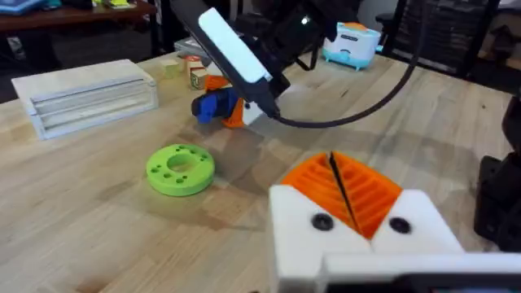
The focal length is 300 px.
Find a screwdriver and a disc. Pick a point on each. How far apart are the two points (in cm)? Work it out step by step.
Screwdriver: pixel (216, 106), depth: about 47.0 cm
Disc: pixel (181, 168), depth: about 40.9 cm
Difference in the image plane: about 10.3 cm
Depth difference = 47.0 - 40.9 = 6.1 cm
Total distance = sqrt(difference in the image plane^2 + depth difference^2) = sqrt(10.3^2 + 6.1^2) = 12.0 cm
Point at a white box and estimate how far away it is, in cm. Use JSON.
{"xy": [85, 95], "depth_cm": 46.9}
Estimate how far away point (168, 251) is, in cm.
31.3
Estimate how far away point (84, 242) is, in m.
0.31
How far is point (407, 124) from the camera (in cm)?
58.2
